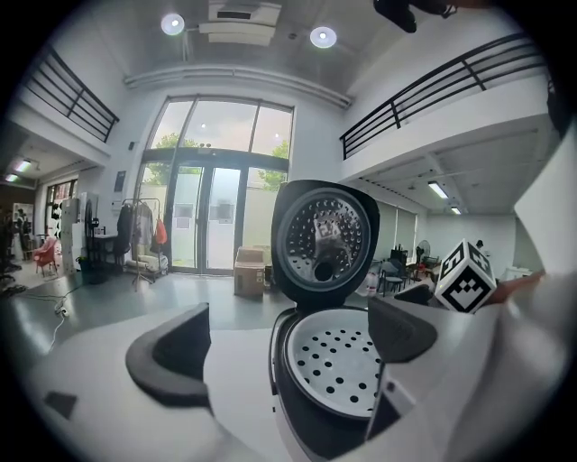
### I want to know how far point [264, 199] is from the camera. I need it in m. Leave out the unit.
2.93

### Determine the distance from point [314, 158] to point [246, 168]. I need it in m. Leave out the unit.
1.57

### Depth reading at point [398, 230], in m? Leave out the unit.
4.05

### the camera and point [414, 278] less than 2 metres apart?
No.

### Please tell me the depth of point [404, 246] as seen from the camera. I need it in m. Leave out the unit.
4.19

